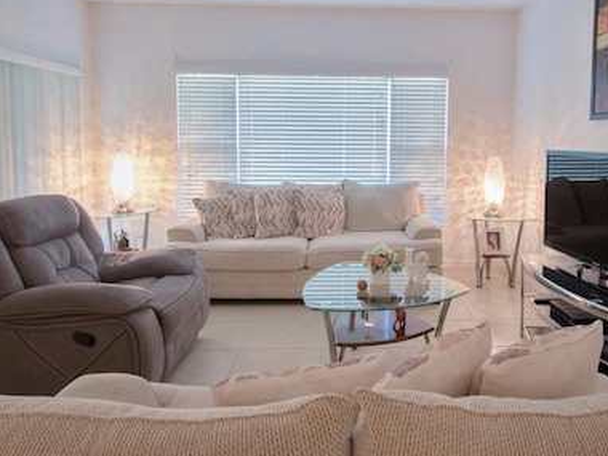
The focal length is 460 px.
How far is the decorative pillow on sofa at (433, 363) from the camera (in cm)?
105.7
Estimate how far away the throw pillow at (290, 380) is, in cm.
103.2
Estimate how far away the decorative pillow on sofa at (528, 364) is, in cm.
106.9
